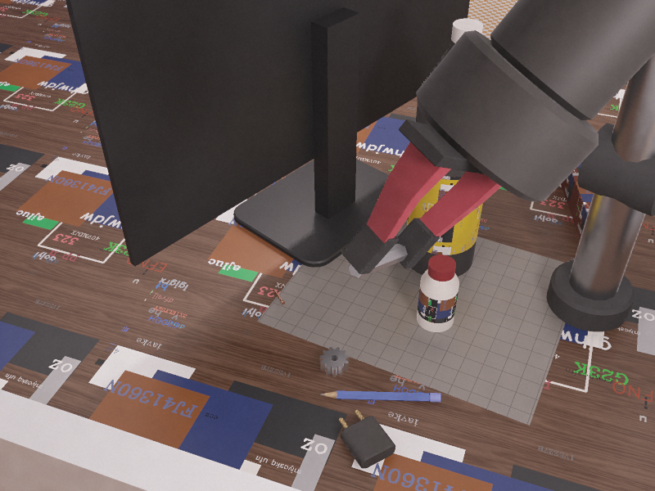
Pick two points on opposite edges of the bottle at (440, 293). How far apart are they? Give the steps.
Actual span ≈ 4.2 cm
Edge pixels: (419, 290), (457, 296)
Span in the image = √((457 - 419)² + (296 - 290)²) = 38 px
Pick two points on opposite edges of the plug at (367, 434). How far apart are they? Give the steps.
Actual span ≈ 3.8 cm
Edge pixels: (348, 448), (380, 426)
Span in the image = √((380 - 348)² + (448 - 426)²) = 39 px
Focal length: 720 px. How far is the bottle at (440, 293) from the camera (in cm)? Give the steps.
Depth = focal length · actual span / span in the image = 720 · 4.2 / 38 = 79.6 cm
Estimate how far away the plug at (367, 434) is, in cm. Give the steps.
Depth = focal length · actual span / span in the image = 720 · 3.8 / 39 = 70.2 cm
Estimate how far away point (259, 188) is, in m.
0.87
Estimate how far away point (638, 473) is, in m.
0.69
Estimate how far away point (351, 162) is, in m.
0.95
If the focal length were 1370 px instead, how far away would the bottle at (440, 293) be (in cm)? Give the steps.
Depth = focal length · actual span / span in the image = 1370 · 4.2 / 38 = 151.4 cm
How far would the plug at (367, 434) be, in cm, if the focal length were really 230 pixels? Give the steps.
Depth = focal length · actual span / span in the image = 230 · 3.8 / 39 = 22.4 cm
